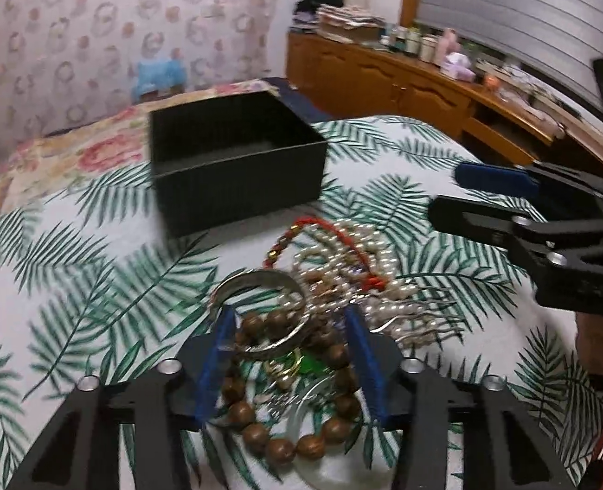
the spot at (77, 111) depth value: 1.29 metres
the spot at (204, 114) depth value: 0.25 metres
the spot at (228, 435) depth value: 0.12 metres
